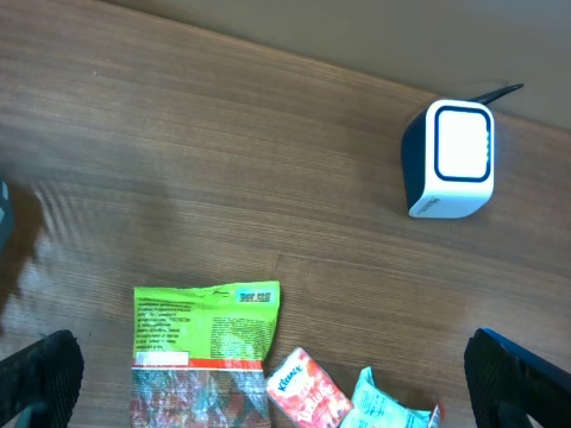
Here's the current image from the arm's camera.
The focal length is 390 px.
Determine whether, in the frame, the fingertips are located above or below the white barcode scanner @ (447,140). Below.
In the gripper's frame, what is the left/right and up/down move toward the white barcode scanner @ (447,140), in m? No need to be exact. 0.19 meters right; 0.04 meters down.
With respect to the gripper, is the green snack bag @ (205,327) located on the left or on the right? Left.
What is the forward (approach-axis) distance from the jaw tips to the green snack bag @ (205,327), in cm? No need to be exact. Approximately 21 centimeters.
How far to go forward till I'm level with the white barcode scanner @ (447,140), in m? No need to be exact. Approximately 0.35 meters.
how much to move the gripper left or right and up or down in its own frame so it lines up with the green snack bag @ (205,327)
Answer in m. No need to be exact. 0.07 meters left; 0.18 meters down.
